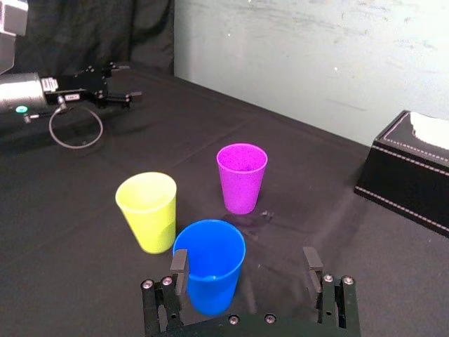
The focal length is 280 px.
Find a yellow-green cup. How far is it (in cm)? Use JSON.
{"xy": [145, 196], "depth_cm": 32.8}
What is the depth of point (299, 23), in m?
0.766
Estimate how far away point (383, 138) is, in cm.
36.4
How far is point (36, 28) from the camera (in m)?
0.731
